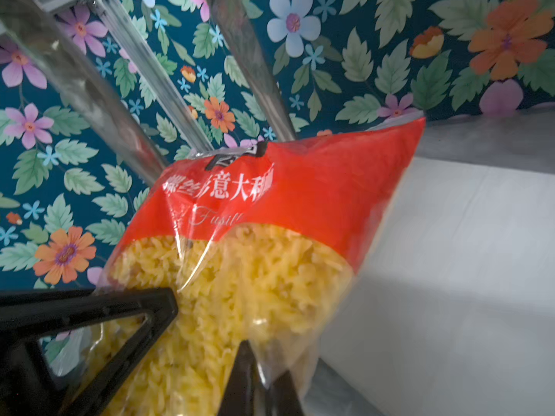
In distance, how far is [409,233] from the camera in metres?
0.222

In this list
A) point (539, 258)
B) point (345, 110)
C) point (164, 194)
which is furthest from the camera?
point (345, 110)

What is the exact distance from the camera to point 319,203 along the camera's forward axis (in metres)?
0.102

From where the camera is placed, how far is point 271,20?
0.409m

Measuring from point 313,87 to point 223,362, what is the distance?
444mm

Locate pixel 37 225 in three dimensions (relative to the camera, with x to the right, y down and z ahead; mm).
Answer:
(-432, 30, 433)

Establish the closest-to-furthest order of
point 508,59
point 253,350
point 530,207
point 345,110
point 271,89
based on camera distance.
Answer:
point 253,350 → point 530,207 → point 271,89 → point 508,59 → point 345,110

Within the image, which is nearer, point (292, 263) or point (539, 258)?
point (292, 263)

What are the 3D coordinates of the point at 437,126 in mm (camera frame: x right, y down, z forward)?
(231, -112, 396)

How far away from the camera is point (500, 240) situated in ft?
0.630

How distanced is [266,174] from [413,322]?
0.139 meters

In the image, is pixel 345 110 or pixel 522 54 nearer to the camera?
pixel 522 54

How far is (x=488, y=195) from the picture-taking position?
0.216 m

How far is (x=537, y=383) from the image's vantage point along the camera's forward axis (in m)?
0.142

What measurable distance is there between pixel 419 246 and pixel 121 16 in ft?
2.139

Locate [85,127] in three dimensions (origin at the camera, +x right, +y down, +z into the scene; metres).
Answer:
(-0.385, -0.152, 0.486)

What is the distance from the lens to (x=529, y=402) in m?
0.139

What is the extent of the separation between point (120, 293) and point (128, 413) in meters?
0.055

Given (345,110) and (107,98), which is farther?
(345,110)

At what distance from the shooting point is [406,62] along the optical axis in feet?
1.250

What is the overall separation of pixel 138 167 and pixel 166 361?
171 mm

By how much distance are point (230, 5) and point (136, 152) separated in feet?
0.557

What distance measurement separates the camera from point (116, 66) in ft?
1.724
